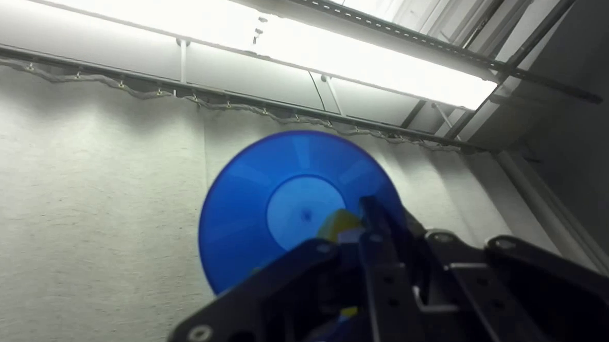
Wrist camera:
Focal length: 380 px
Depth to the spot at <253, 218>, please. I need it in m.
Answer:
0.17 m
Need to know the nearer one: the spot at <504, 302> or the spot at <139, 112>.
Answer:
the spot at <504, 302>
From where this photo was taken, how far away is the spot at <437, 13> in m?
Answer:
2.37 m
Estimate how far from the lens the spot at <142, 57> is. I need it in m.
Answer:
1.95 m
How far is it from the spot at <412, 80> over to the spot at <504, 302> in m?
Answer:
1.74 m
